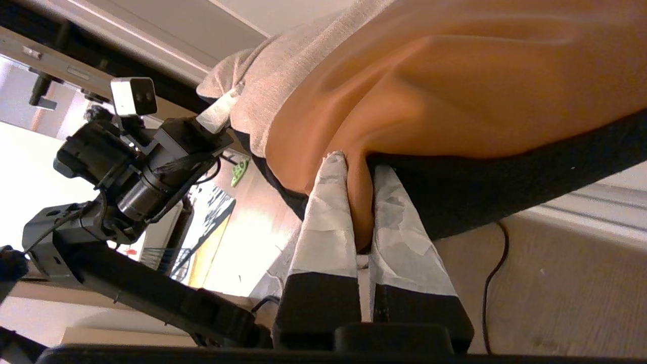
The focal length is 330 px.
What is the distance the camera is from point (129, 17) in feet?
1.862

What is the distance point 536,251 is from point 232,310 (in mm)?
728

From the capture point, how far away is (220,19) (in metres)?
0.603

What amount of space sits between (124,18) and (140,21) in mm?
25

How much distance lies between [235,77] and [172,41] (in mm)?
372

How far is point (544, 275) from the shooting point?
0.772 metres

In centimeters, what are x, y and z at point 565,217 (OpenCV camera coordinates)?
(53.7, 7.5, 72.2)

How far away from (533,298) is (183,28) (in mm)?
958

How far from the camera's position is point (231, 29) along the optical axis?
0.613m

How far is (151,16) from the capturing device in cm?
57.4

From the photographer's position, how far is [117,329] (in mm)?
1416

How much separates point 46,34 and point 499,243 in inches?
45.59

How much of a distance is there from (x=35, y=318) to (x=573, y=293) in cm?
179.2

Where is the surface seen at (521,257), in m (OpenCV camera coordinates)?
(0.501, 0.189, 0.824)

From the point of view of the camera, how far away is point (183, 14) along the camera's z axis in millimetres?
585

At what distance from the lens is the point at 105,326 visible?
54.75 inches

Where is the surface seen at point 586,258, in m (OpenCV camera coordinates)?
(0.583, 0.168, 0.720)

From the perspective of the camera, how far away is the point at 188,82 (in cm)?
71.1

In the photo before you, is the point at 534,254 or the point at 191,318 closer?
the point at 191,318
